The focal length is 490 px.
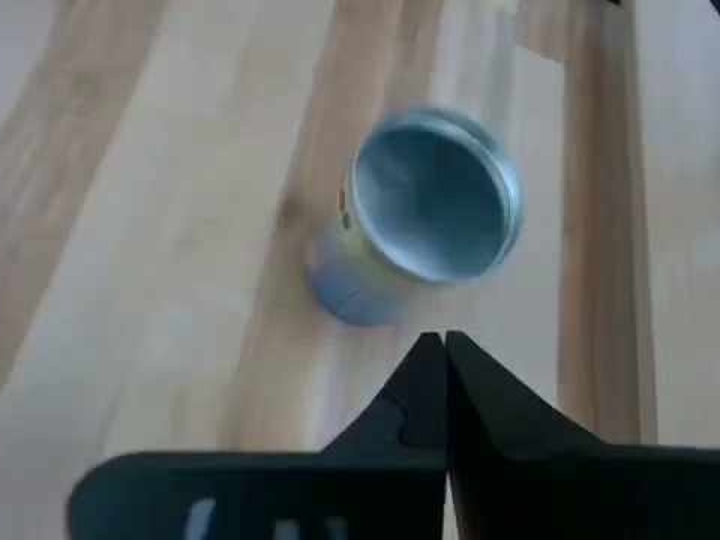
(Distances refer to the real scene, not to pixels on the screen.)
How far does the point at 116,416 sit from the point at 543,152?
0.941 feet

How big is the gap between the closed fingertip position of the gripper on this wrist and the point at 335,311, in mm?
134

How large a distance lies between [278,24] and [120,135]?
0.384ft

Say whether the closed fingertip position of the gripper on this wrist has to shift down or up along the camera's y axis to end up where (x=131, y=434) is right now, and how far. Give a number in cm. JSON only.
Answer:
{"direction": "down", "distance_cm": 4.9}

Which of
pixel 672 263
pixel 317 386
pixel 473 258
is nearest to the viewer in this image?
pixel 473 258

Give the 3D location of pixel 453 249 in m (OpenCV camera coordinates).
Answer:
(0.032, -0.007, 0.166)

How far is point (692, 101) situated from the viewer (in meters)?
0.311

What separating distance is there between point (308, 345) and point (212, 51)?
0.175 meters

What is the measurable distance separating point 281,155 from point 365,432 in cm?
22.5

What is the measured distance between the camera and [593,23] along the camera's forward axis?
0.380 meters

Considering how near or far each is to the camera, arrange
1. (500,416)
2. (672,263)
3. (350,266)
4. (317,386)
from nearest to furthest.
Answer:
1. (500,416)
2. (350,266)
3. (317,386)
4. (672,263)

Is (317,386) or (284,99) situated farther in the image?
(284,99)

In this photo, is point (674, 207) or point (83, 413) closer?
point (83, 413)

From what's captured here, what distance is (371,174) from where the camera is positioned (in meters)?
0.168

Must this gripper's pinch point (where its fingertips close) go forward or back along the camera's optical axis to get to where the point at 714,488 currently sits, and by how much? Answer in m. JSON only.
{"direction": "back", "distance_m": 0.076}

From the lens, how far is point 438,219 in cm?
17.0

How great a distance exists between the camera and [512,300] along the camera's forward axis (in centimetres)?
27.5

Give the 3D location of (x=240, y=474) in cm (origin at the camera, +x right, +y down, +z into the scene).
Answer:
(-0.9, 1.5, 3.5)

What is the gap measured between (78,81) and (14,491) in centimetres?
19.0

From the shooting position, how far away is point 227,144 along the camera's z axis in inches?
10.33

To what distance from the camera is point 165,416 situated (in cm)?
21.2

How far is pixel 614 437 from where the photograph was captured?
10.33 inches

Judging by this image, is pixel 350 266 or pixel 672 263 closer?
pixel 350 266

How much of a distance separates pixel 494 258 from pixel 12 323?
19.7 centimetres

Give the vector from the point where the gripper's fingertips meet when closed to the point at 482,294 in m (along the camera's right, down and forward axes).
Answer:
(0.052, -0.006, 0.163)

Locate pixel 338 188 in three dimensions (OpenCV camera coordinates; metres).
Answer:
(-0.012, -0.045, 0.271)

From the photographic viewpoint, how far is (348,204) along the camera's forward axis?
16.9cm
